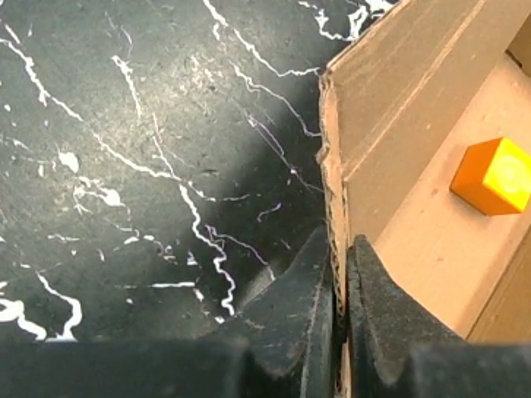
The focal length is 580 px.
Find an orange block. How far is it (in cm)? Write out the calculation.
Pixel: (498, 174)
Edges: (462, 159), (530, 193)
Span in the image = √((530 − 462)² + (193 − 159)²) = 76 px
Real span ≈ 3.8 cm
Depth = focal length × real span ÷ span in the image = 580 × 3.8 ÷ 76 = 29.0 cm
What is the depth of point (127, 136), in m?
0.24
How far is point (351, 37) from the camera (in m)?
0.29
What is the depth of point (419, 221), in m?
0.29
